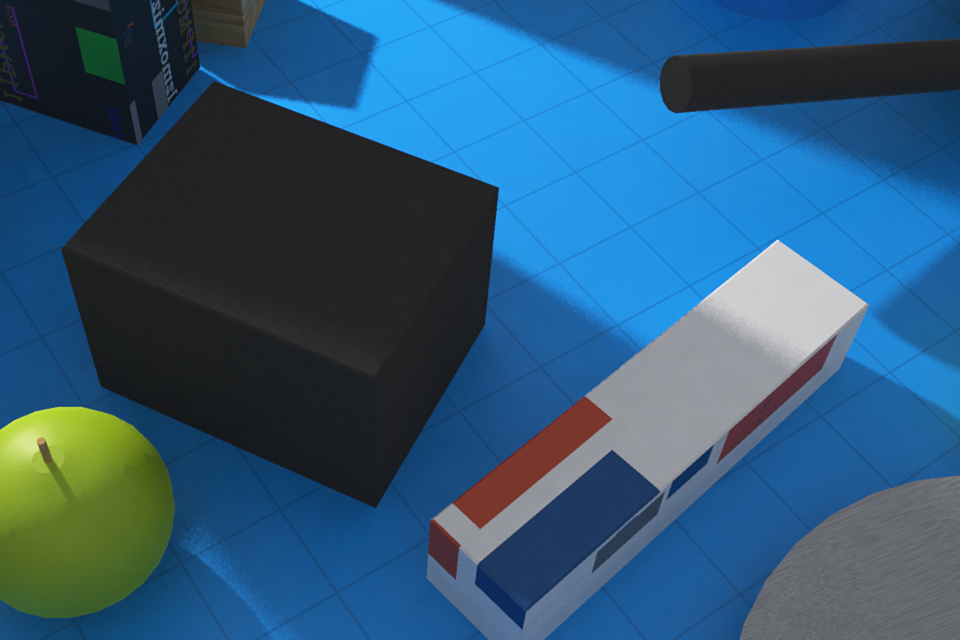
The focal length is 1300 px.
- Is the box @ (x=640, y=448) nearer to the point the photo was taken from than the spot at (x=848, y=249)?
- Yes.
- Verify: the spot at (x=324, y=113) has smaller depth from the camera than the spot at (x=307, y=316).
- No.
- need distance the spot at (x=119, y=596) to the box @ (x=640, y=448)
A rough figure will do. Write numbers in words.
- One hundred seventy millimetres.
